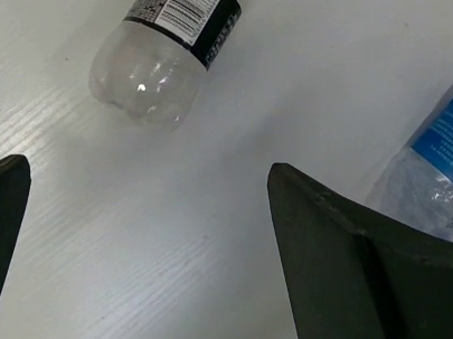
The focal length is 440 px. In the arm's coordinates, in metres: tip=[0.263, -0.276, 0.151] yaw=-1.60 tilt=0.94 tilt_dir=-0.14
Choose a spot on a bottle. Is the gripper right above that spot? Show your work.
Bottle: pixel (150, 66)
Going straight down, the gripper lands at: (122, 156)
Error right in the image ~ 0.011 m
Error up in the image ~ 0.049 m
Image right, in the arm's axes = (cos(yaw), sin(yaw)) = (cos(-1.60), sin(-1.60)) = (-0.029, -1.000)
Image up, in the arm's axes = (-sin(yaw), cos(yaw)) = (1.000, -0.029)
Move = error right * image right + error up * image up = 0.011 * (-0.029, -1.000) + 0.049 * (1.000, -0.029) = (0.049, -0.012) m
Goal = tip + move = (0.263, -0.276) + (0.049, -0.012) = (0.312, -0.288) m
Length of the move = sqrt(0.049**2 + (-0.012)**2) = 0.050 m
Lined up (within 0.02 m)? 0.050 >= 0.02, so no
